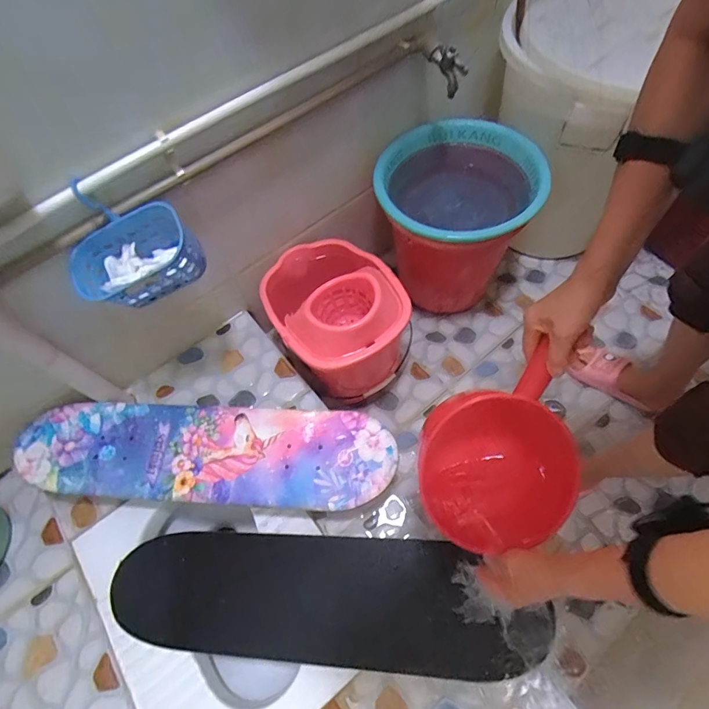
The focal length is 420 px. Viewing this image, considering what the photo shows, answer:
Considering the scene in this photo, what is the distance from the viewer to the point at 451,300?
1.174 meters

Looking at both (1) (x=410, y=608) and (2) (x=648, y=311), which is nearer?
(1) (x=410, y=608)

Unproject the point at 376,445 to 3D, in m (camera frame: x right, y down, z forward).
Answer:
(0.042, 0.177, 0.812)

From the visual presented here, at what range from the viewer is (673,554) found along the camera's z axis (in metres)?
0.351

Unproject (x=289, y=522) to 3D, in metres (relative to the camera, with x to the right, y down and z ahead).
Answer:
(-0.131, 0.339, 0.841)

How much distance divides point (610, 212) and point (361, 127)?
2.160 feet

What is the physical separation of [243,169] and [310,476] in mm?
610

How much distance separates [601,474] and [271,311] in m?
0.779

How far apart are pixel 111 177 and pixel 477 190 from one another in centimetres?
78.8

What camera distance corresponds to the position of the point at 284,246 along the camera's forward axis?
1052mm

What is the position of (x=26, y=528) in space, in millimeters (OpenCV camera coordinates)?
(-701, 371, 889)

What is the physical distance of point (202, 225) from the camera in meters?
0.844

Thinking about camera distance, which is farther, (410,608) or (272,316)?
(272,316)

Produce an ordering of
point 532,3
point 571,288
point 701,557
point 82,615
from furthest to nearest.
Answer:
1. point 532,3
2. point 82,615
3. point 571,288
4. point 701,557

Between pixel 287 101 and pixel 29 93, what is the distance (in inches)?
15.15

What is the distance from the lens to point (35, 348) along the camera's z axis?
75.0 cm

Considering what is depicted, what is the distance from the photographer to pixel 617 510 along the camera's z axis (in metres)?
0.941

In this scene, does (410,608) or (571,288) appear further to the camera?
(410,608)

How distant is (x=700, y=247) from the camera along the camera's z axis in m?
0.669

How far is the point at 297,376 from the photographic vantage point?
101.0cm

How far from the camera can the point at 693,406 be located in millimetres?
622

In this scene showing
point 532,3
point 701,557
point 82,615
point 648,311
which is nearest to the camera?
point 701,557

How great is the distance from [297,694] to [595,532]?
0.702 metres
